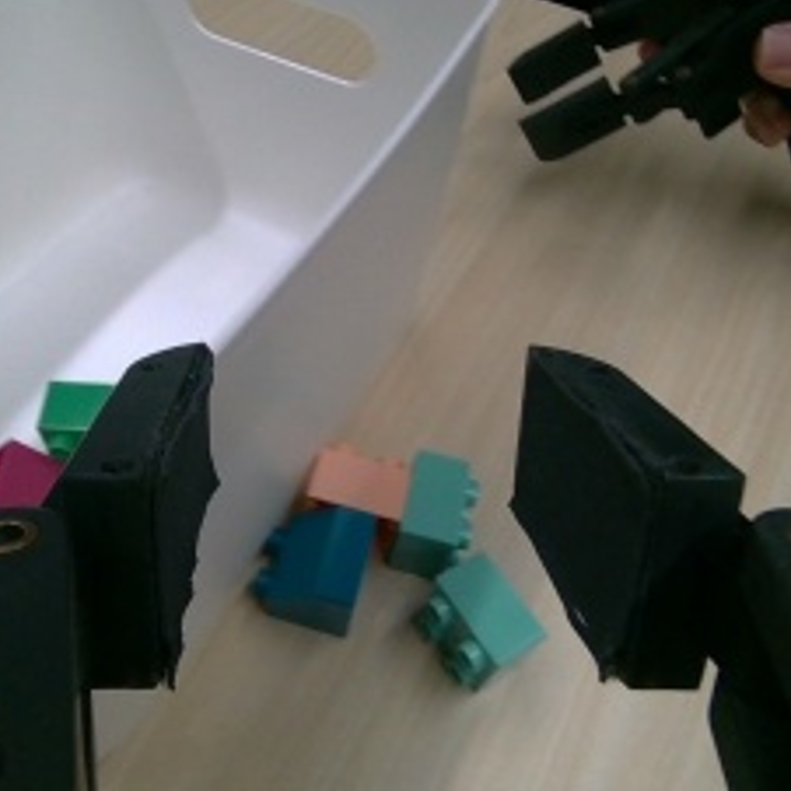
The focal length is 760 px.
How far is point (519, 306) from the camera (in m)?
0.344
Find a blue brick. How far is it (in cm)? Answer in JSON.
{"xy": [306, 586], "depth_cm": 23.7}
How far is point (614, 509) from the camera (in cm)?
7.9
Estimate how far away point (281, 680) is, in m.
0.246
